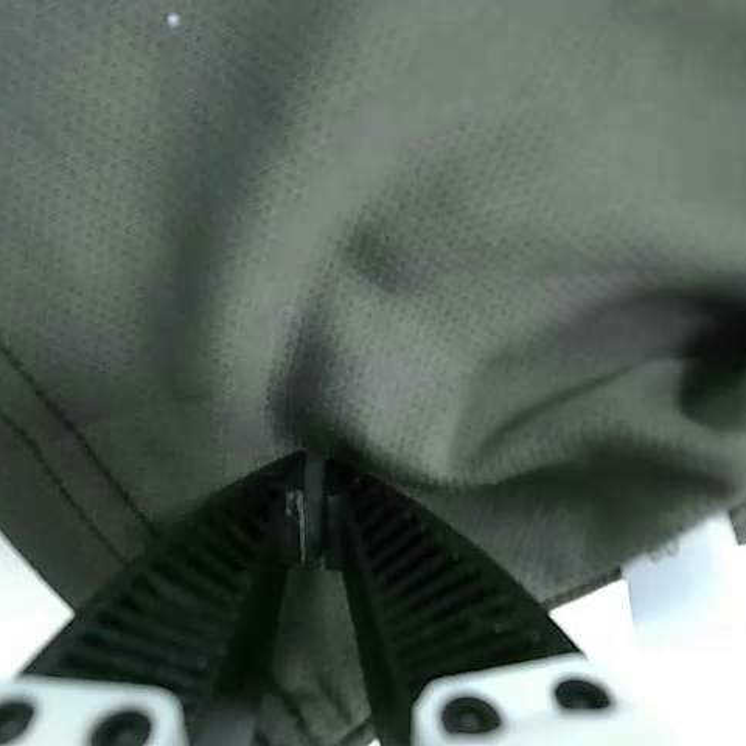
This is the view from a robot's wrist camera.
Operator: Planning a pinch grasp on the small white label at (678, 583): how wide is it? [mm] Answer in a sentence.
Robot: For the small white label at (678, 583), the width is 20 millimeters.
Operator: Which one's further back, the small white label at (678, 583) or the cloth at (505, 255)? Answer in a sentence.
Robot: Looking at the small white label at (678, 583) and the cloth at (505, 255), the one further back is the small white label.
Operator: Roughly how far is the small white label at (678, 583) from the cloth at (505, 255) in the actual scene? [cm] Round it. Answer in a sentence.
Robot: The 3D distance between the small white label at (678, 583) and the cloth at (505, 255) comes to 7 centimeters.
